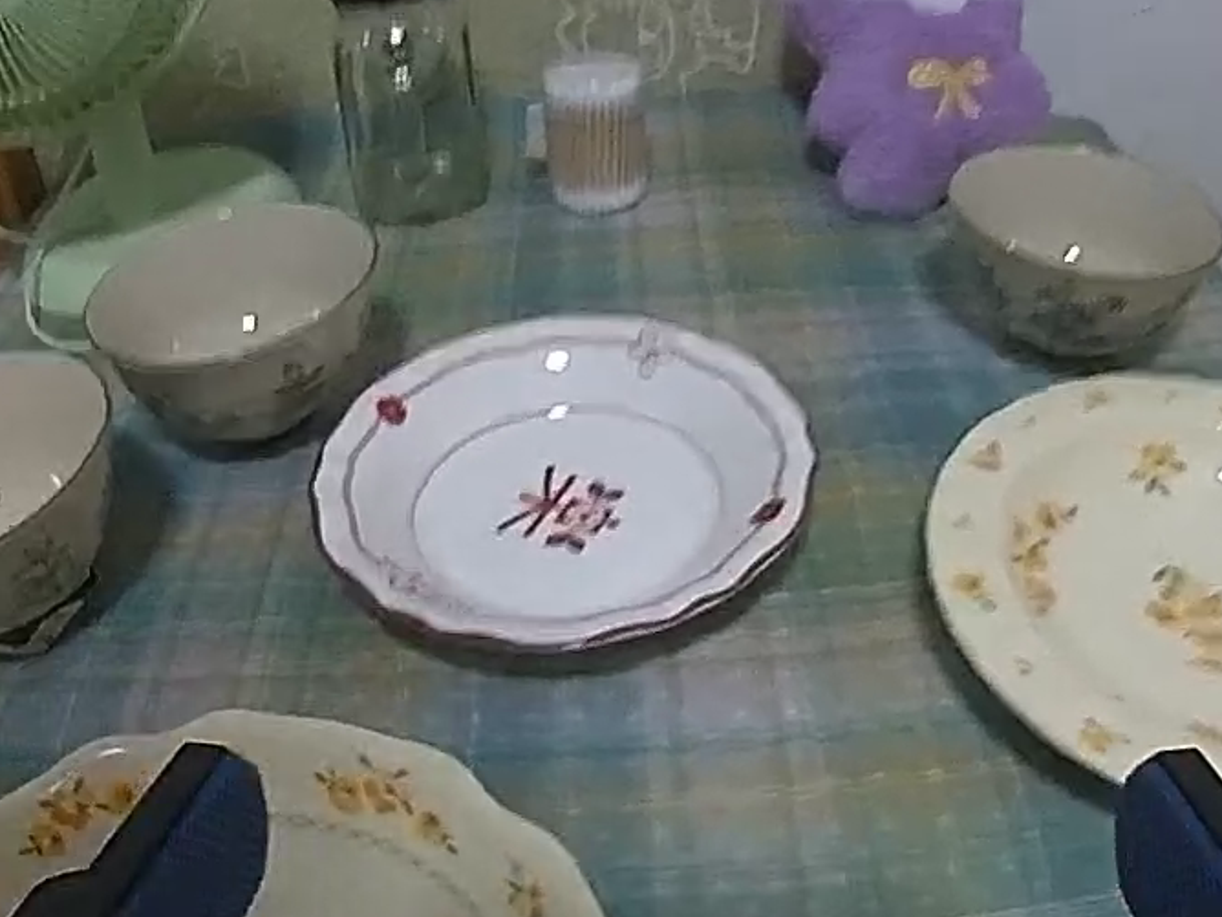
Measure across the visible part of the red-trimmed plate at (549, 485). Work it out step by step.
Actual size ≈ 17.4 cm
Edges: (319, 536), (807, 431)
Size in pixels = √((807 - 319)² + (536 - 431)²) = 499 px
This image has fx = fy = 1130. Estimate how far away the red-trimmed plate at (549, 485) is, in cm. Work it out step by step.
Depth = focal length × actual size / size in pixels = 1130 × 17.4 / 499 = 39.4 cm
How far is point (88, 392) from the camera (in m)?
0.368
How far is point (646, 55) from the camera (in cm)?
68.6
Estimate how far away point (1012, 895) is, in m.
0.290
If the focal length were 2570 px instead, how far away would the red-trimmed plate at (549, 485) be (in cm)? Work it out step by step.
Depth = focal length × actual size / size in pixels = 2570 × 17.4 / 499 = 89.6 cm
